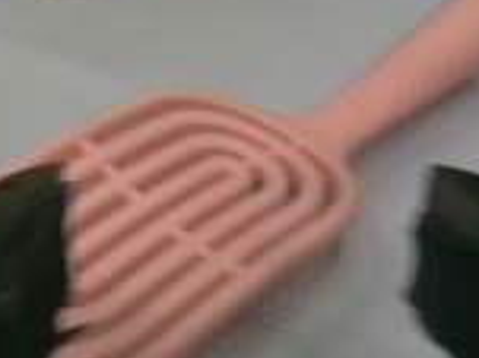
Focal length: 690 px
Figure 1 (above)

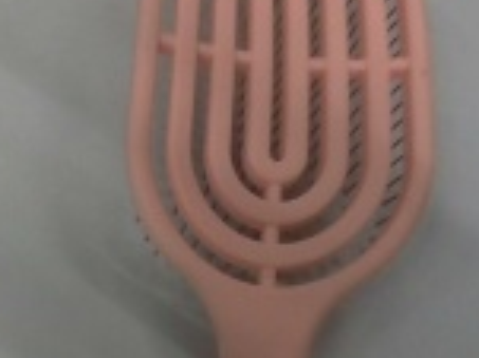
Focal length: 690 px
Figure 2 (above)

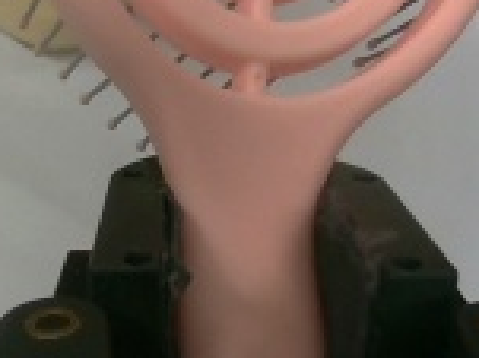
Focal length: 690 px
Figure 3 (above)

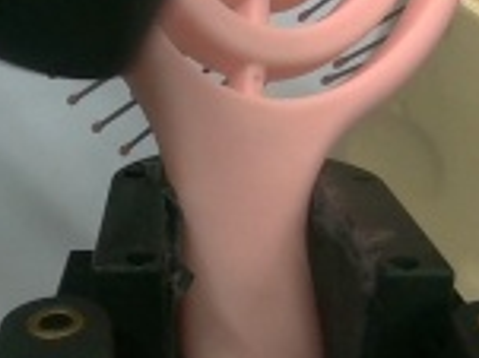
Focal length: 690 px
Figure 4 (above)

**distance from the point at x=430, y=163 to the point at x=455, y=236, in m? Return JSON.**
{"result_m": 0.027}

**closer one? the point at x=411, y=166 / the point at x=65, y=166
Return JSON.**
{"result": "point at x=411, y=166"}

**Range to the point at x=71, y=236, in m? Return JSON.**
{"result_m": 0.247}

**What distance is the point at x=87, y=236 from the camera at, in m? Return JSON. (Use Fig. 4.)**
{"result_m": 0.248}

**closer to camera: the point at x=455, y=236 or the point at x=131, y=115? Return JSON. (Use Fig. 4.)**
{"result": "point at x=455, y=236"}

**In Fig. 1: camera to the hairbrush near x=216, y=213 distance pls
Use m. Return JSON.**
{"result_m": 0.179}

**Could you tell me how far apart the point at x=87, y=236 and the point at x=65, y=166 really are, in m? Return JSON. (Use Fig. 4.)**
{"result_m": 0.034}

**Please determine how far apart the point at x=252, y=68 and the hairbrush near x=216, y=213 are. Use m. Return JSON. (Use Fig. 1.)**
{"result_m": 0.109}

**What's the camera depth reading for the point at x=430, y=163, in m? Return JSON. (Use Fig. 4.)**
{"result_m": 0.218}

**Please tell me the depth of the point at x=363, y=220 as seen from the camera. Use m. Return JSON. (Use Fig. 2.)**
{"result_m": 0.164}

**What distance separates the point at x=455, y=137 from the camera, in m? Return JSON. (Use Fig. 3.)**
{"result_m": 0.248}

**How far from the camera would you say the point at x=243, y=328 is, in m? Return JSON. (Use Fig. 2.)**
{"result_m": 0.158}

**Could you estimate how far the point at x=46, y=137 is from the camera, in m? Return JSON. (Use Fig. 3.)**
{"result_m": 0.222}

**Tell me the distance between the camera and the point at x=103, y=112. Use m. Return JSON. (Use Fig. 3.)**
{"result_m": 0.230}

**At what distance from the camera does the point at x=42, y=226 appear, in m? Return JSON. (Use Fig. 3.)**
{"result_m": 0.207}

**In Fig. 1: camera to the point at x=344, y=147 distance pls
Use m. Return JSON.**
{"result_m": 0.220}

